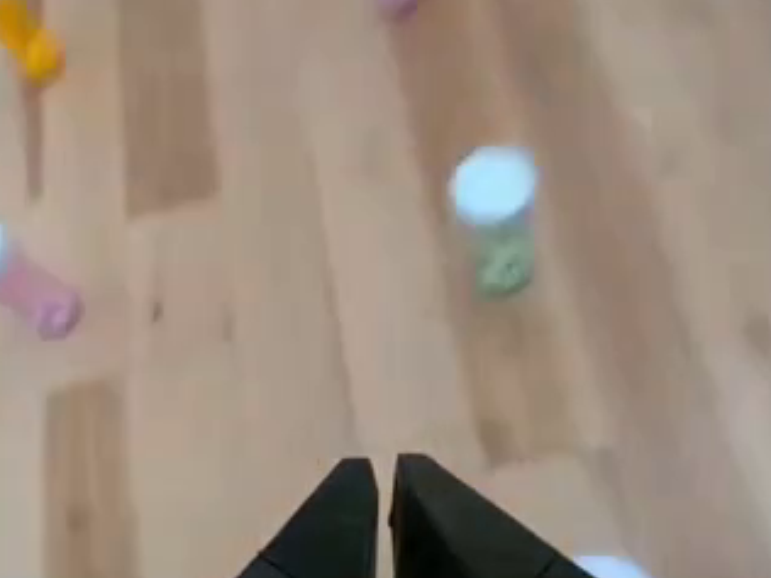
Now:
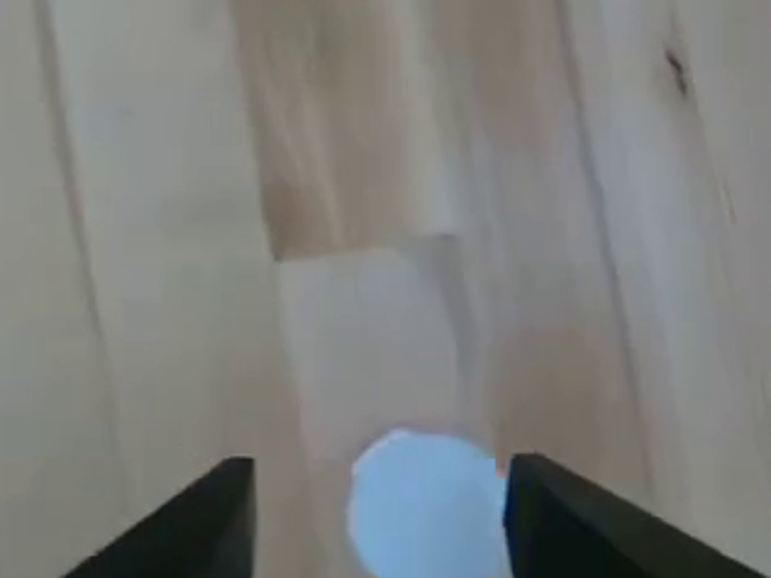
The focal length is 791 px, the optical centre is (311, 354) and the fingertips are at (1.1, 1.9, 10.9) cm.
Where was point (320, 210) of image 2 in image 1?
[517, 435]
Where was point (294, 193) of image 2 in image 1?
[497, 426]
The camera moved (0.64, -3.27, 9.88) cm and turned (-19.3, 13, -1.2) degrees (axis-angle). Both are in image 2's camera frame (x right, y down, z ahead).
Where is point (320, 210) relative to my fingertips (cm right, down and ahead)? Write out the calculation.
Same point in image 1: (517, 435)
Lens distortion: small
Corrected for the turn = (517, 435) rotated by (19.3, -13, 1.2) degrees = (335, 168)
Disparity in y = 168 - 210 = -42 px
Pixels from centre = 168 - 354 = -186 px
Depth = (focal length * move down - pixels from centre * move ahead) / disparity = (791 * (-3.27) - (-186) * 9.88) / (-42) = (-2586.57 - (-1837.68)) / (-42) = -748.89 / (-42) = 17.8 cm
Right of the camera = (x - centre x) * depth / focal length = (320 - 311) * 17.8 / 791 = 0.2 cm
Down from the camera = (y - centre y) * depth / focal length = (210 - 354) * 17.8 / 791 = -3.2 cm
From the fingertips = (right, down, depth) - fingertips = (0.2, -3.2, 17.8) - (1.1, 1.9, 10.9) = (-0.9, -5.1, 6.9) cm
Would the fingertips close on that exact spot? no
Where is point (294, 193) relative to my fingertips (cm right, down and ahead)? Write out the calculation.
Same point in image 1: (497, 426)
Lens distortion: small
Corrected for the turn = (497, 426) rotated by (19.3, -13, 1.2) degrees = (316, 158)
Disparity in y = 158 - 193 = -35 px
Pixels from centre = 158 - 354 = -196 px
Depth = (focal length * move down - pixels from centre * move ahead) / disparity = (791 * (-3.27) - (-196) * 9.88) / (-35) = (-2586.57 - (-1936.48)) / (-35) = -650.09 / (-35) = 18.6 cm
Right of the camera = (x - centre x) * depth / focal length = (294 - 311) * 18.6 / 791 = -0.4 cm
Down from the camera = (y - centre y) * depth / focal length = (193 - 354) * 18.6 / 791 = -3.8 cm
From the fingertips = (right, down, depth) - fingertips = (-0.4, -3.8, 18.6) - (1.1, 1.9, 10.9) = (-1.5, -5.7, 7.7) cm
Would the fingertips close on that exact spot? no
